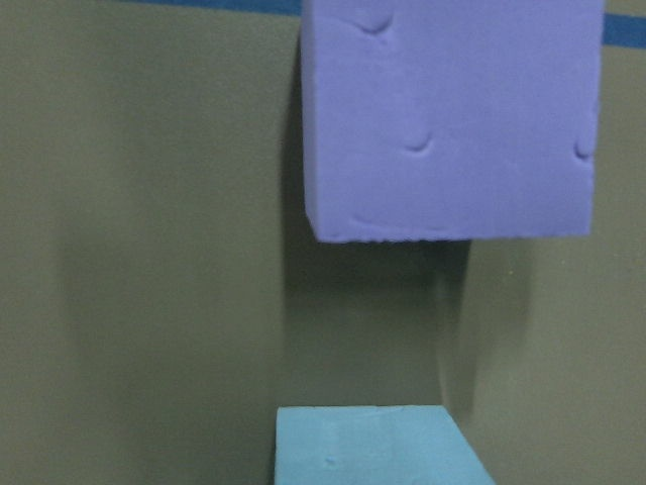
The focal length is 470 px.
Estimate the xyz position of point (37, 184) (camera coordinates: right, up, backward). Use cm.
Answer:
(-9.1, 1.8, -14.7)

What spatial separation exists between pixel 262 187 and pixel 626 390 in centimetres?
15.9

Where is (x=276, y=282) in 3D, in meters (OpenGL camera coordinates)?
(-0.016, -0.014, -0.160)

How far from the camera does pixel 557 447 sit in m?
0.181

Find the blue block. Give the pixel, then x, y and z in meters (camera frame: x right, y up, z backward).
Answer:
[373,445], at (0.016, -0.063, -0.144)

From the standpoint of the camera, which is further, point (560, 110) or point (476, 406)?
point (476, 406)

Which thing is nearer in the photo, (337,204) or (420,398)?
(337,204)

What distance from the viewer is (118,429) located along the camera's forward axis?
6.42 inches

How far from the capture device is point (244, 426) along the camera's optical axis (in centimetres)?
16.7

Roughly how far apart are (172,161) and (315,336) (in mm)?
77

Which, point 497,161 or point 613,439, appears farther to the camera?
point 613,439

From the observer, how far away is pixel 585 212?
10.2cm

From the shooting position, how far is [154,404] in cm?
16.3

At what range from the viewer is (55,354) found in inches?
6.17

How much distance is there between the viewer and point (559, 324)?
172mm

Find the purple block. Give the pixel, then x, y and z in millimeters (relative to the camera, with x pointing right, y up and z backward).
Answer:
(449, 116), at (26, 26, -97)

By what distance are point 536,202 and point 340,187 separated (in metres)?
0.043

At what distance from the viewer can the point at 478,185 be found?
99 mm

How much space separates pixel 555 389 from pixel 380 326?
0.074 metres
